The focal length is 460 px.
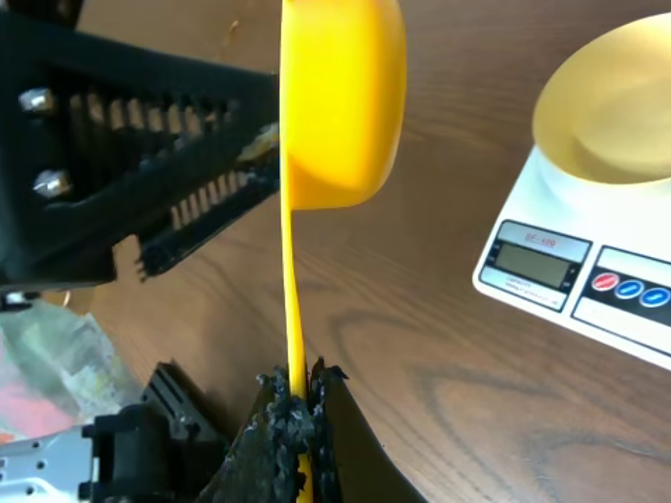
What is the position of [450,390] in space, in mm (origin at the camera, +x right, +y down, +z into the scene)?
(93, 113, 381)

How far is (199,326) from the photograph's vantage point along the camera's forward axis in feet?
2.023

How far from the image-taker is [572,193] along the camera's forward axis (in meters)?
0.337

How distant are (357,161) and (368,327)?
0.359m

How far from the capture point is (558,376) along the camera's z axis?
0.339m

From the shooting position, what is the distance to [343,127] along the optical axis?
10.0 centimetres

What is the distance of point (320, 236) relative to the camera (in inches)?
21.05

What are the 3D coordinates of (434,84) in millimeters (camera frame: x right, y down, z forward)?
(108, -185, 514)

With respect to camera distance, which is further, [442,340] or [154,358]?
[154,358]

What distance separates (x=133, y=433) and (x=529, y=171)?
39.7cm

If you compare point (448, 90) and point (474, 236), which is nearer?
point (474, 236)

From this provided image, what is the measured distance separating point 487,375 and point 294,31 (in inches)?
13.18

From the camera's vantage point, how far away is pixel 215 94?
0.404ft

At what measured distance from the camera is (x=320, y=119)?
9.8cm

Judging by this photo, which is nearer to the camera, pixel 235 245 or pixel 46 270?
pixel 46 270

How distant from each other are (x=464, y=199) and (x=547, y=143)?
0.117m

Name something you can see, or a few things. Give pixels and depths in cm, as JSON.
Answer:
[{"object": "bowl", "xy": [657, 104], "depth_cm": 32.6}]

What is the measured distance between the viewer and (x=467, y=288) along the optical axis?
1.323 feet
